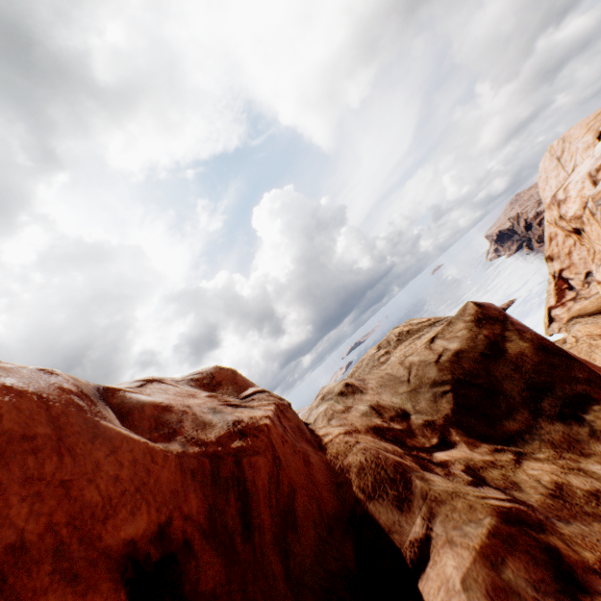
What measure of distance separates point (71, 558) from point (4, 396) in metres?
1.60

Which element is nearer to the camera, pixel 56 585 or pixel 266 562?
pixel 56 585

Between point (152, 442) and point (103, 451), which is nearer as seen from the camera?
point (103, 451)

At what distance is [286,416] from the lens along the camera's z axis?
7070 millimetres

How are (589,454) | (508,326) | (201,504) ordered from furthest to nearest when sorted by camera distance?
(508,326) > (589,454) > (201,504)

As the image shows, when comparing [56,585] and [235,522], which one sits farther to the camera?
[235,522]

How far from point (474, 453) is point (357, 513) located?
3.10 m

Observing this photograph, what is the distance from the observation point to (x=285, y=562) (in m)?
3.95

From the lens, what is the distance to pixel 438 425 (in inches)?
291

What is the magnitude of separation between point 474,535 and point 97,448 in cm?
453

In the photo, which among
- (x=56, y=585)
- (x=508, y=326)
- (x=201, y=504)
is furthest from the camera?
(x=508, y=326)

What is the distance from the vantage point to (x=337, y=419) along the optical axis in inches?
317

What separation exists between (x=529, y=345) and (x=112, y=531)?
8.85m

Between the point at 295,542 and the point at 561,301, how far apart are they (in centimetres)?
7646

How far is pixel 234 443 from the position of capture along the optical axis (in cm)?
468

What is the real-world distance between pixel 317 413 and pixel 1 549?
8.48m

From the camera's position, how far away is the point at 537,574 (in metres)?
3.37

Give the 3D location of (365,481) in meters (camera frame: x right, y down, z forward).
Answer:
(1.11, 3.08, 5.24)

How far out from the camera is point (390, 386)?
981 centimetres

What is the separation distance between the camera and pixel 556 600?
3.16m

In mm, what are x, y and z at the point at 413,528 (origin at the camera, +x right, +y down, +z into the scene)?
(1582, 3219, 4353)

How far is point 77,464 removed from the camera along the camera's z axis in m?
3.02

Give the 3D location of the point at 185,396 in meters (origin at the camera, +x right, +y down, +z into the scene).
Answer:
(-2.48, 2.08, 6.60)
